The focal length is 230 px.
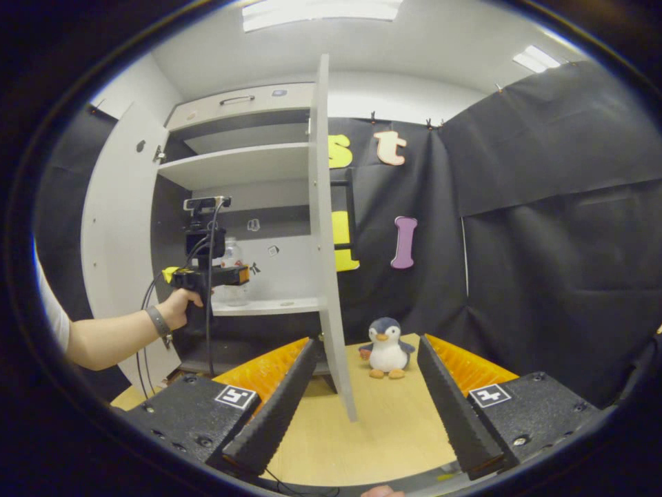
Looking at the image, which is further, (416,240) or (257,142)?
(416,240)

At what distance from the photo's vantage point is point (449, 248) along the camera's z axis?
1.043 meters

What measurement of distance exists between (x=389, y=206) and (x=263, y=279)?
0.710m

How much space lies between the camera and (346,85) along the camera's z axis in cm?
121.3

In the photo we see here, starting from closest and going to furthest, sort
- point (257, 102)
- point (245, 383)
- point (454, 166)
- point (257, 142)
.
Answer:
point (245, 383), point (257, 102), point (257, 142), point (454, 166)

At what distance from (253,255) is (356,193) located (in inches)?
23.09

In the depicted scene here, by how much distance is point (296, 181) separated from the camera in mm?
777

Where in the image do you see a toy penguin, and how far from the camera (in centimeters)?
(387, 347), 67.9 centimeters

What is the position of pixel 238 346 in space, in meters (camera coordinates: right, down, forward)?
(-0.354, 0.403, 0.695)

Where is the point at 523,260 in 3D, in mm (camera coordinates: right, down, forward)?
(802, 53, 671)

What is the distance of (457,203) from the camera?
1035 millimetres

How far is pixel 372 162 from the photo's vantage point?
1.057m

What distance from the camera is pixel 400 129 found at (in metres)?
1.082

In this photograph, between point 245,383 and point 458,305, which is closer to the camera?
point 245,383

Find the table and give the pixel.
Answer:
[367, 429]

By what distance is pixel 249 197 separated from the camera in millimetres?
766

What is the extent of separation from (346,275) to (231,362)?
0.671 meters

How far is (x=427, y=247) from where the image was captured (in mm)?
1071

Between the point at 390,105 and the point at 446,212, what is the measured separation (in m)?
0.923
